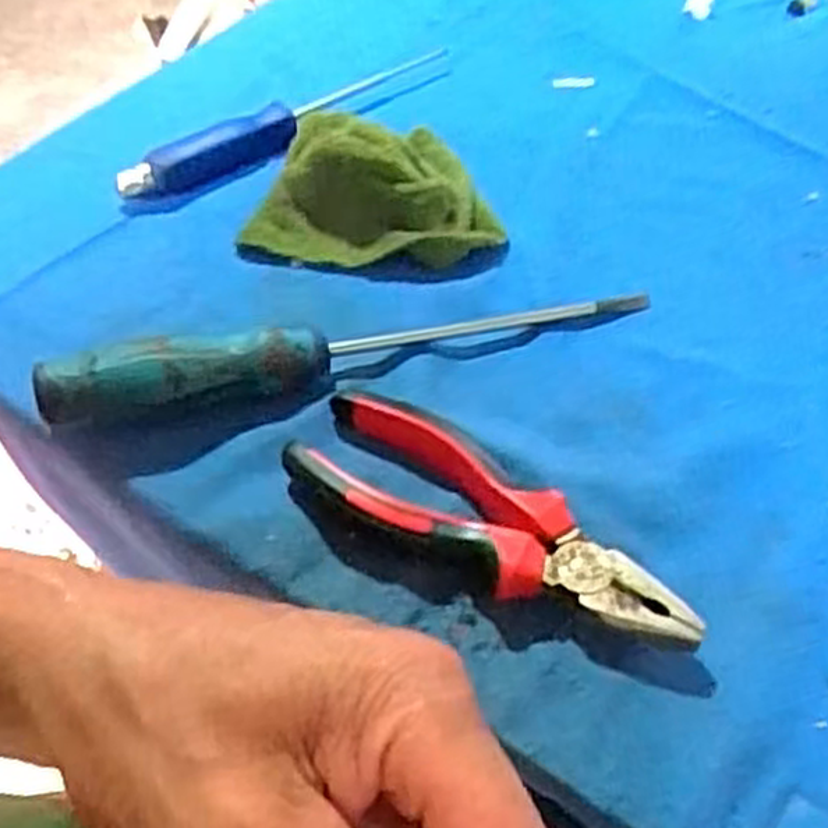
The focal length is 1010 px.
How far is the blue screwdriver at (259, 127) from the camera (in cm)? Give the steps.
Edges: (117, 194), (443, 54)
Physical size across the view ~ 17.9 cm
Size in pixels = sqrt((443 - 117)**2 + (194 - 54)**2) = 355 px
Distance = focal length * physical size / size in pixels = 1010 * 17.9 / 355 = 50.9 cm
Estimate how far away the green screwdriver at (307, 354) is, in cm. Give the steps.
Edges: (42, 362), (645, 307)
Physical size across the view ~ 24.5 cm
Size in pixels = sqrt((645 - 42)**2 + (362 - 307)**2) = 606 px
Distance = focal length * physical size / size in pixels = 1010 * 24.5 / 606 = 40.8 cm
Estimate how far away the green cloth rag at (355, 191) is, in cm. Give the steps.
Edges: (267, 191), (507, 238)
Physical size across the view ~ 11.3 cm
Size in pixels = sqrt((507 - 267)**2 + (238 - 191)**2) = 245 px
Distance = focal length * physical size / size in pixels = 1010 * 11.3 / 245 = 46.6 cm
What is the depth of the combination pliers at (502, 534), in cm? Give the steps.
Edges: (337, 430), (701, 640)
Physical size across the view ~ 15.2 cm
Size in pixels = sqrt((701 - 337)**2 + (640 - 430)**2) = 420 px
Distance = focal length * physical size / size in pixels = 1010 * 15.2 / 420 = 36.6 cm
